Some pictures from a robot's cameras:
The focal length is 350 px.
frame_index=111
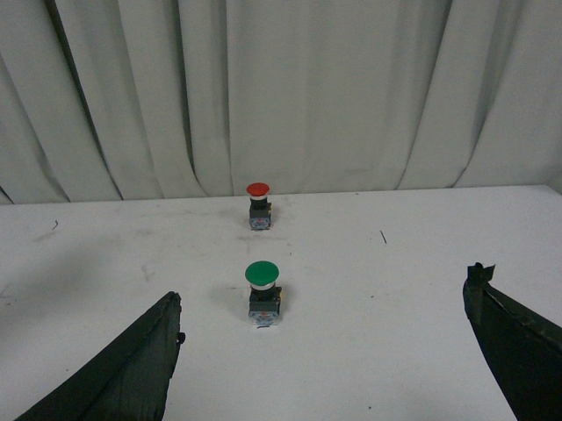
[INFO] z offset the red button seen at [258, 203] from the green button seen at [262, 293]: 181 mm
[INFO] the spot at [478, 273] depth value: 100 mm
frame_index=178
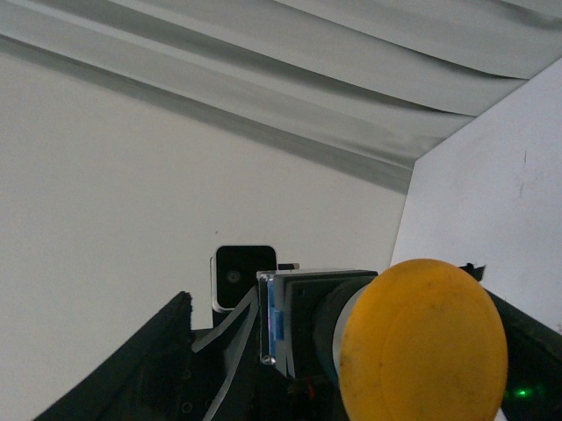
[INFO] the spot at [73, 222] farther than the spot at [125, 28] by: 189 mm
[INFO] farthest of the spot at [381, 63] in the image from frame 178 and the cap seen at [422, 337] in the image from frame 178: the spot at [381, 63] in the image from frame 178
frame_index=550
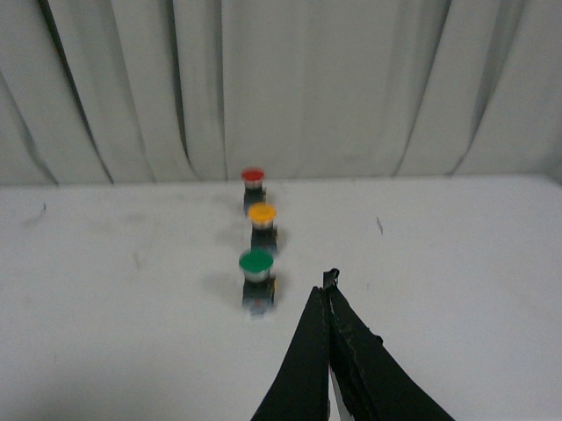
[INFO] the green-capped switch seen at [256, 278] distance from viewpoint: 388 mm
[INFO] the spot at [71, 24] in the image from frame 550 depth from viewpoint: 505 mm
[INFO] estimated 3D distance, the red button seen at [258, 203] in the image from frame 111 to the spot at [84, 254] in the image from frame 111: 295 mm
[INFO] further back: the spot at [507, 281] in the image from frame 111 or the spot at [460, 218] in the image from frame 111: the spot at [460, 218] in the image from frame 111
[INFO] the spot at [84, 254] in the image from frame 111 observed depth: 565 mm
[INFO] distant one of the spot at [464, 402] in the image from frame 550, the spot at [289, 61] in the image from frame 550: the spot at [289, 61] in the image from frame 550
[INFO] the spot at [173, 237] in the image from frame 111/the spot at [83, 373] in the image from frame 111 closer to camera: the spot at [83, 373] in the image from frame 111
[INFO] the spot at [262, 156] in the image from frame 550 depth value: 661 mm
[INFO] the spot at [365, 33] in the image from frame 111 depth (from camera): 535 mm
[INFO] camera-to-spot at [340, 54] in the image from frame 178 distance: 562 mm
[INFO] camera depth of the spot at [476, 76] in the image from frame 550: 574 mm
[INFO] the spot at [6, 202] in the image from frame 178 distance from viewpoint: 822 mm
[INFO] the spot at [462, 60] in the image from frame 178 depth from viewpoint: 522 mm
